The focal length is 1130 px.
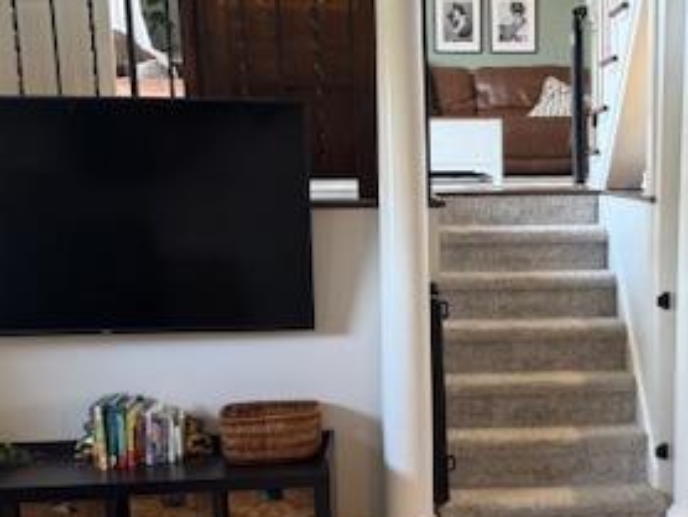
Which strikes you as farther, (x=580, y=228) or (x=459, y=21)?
(x=459, y=21)

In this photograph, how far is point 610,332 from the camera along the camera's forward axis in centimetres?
469

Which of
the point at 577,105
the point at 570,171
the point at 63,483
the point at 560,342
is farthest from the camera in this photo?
the point at 570,171

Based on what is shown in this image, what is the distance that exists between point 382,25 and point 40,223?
1350 mm

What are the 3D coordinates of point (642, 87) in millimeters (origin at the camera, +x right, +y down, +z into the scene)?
(1343, -772, 5056)

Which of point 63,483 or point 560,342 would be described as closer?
point 63,483

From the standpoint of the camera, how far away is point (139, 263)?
411 cm

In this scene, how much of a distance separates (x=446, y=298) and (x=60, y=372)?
160 centimetres

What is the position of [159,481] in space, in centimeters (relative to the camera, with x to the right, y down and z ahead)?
(-61, 75, 383)

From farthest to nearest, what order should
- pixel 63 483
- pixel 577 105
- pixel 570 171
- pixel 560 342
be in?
pixel 570 171
pixel 577 105
pixel 560 342
pixel 63 483

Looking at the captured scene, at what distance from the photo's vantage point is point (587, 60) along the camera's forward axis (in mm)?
7626

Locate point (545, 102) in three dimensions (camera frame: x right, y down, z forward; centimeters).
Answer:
(142, -109, 793)

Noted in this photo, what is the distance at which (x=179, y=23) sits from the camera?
6.06m

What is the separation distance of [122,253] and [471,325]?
1.48 metres

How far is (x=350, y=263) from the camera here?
166 inches

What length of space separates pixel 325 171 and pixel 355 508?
6.46 feet

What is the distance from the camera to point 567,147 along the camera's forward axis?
7.67m

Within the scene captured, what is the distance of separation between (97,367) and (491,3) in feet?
17.1

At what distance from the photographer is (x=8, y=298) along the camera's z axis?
13.6 ft

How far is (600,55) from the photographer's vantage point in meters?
5.84

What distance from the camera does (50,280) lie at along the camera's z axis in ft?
13.5

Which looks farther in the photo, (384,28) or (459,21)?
(459,21)

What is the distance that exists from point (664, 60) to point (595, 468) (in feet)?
5.25
